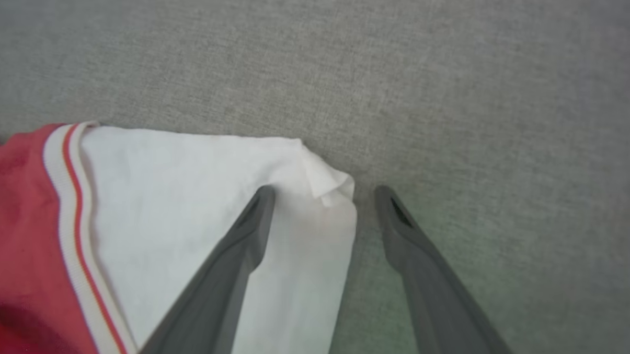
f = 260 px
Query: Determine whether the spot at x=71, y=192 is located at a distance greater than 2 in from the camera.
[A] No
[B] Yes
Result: B
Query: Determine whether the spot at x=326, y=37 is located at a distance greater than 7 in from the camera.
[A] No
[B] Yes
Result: A
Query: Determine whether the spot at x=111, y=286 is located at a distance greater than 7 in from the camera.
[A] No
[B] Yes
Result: A
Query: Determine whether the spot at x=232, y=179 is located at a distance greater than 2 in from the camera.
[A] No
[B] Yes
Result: B
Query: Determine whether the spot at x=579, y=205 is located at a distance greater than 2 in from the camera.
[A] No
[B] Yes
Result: B
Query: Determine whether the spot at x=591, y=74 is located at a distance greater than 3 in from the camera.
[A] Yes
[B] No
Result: A
